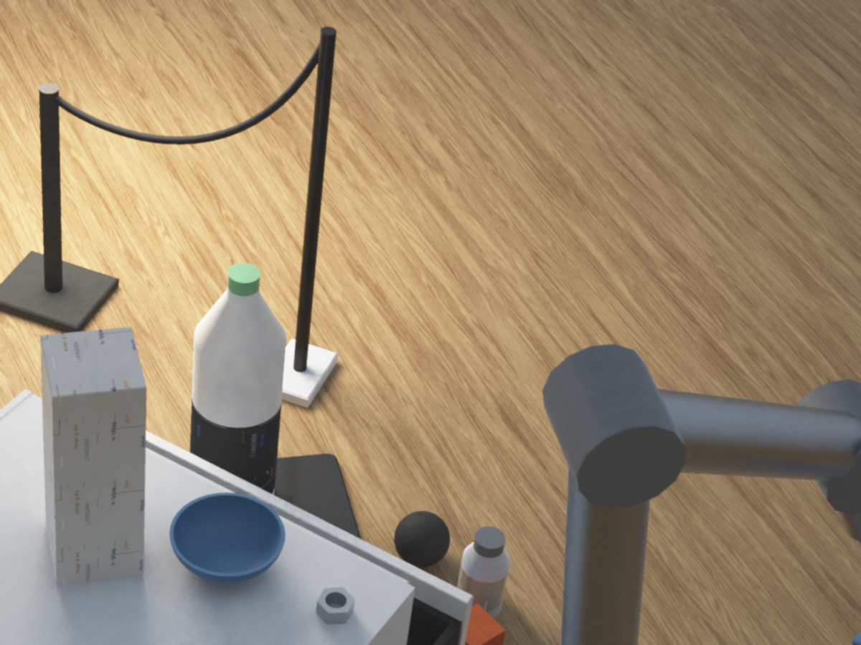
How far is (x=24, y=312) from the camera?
7.033 ft

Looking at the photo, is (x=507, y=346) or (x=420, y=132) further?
(x=420, y=132)

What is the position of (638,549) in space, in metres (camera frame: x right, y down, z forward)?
(0.137, 0.150, 1.249)

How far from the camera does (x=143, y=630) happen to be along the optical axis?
4.700 feet

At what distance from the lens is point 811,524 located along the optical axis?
203.2 centimetres

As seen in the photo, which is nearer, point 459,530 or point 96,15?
point 459,530

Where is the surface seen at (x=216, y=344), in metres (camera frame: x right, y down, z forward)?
(-0.201, 0.021, 1.777)

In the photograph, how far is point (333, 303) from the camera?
2233 millimetres

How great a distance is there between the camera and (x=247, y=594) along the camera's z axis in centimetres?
147.1

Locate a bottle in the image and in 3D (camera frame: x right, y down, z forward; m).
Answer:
[486,569], at (0.054, 0.239, 1.831)

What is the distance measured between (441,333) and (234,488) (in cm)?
49.4

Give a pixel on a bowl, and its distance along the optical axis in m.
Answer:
[227, 537], 1.510 m

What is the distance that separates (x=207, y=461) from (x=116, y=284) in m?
0.411

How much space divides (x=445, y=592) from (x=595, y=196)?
2.888 feet

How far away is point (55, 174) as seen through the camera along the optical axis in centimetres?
206.6

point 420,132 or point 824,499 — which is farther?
point 420,132

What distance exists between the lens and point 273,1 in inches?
108.28

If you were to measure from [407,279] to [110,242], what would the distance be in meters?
0.361

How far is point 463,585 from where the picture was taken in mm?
1855
